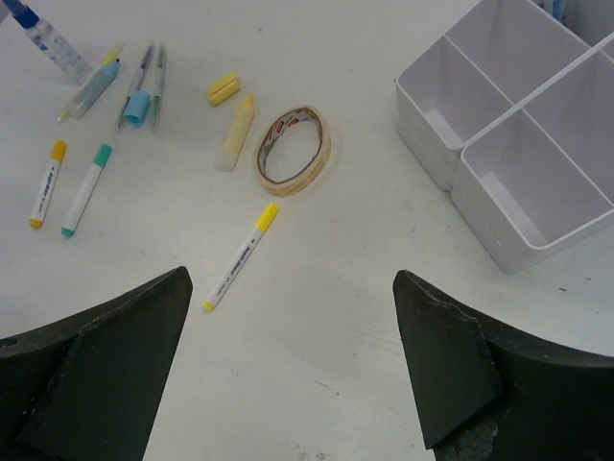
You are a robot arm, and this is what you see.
Query: What's the as-the-crow-flies distance from the spot at pixel 72,72 to the spot at pixel 391,335, in inches? Reply in plain English.
Result: distance from the spot at pixel 72,72 to the spot at pixel 391,335 is roughly 21.3 inches
Query: Ranking the spot at pixel 391,335 and the spot at pixel 425,34 by distance from the camera, which comes out farther? Reply in plain English.
Result: Comparing how far the spot at pixel 391,335 and the spot at pixel 425,34 are from the camera, the farther is the spot at pixel 425,34.
Query: How far is the spot at pixel 91,151 located from the spot at pixel 297,388, in inches? Reply in plain English.
Result: The estimated distance from the spot at pixel 297,388 to the spot at pixel 91,151 is 15.6 inches.
Query: Give the depth of the spot at pixel 154,142 relative to the camera. [inches] Reply in plain English.
Result: The spot at pixel 154,142 appears at a camera distance of 18.2 inches.
Query: Which one is farther, camera-wise: the spot at pixel 91,151 or the spot at pixel 297,388? Reply in plain English.
Result: Between the spot at pixel 297,388 and the spot at pixel 91,151, the one that lies farther from the camera is the spot at pixel 91,151.
Query: What's the difference between how far the spot at pixel 72,72 is and how far the spot at pixel 200,358 is from the camera, in inches? Reply in plain English.
Result: The additional distance from the camera to the spot at pixel 72,72, beyond the spot at pixel 200,358, is 6.6 inches.
Query: How far is the spot at pixel 154,142 located from the spot at pixel 200,358, in inches? Reply in plain English.
Result: The spot at pixel 200,358 lies at a distance from the spot at pixel 154,142 of about 10.7 inches.
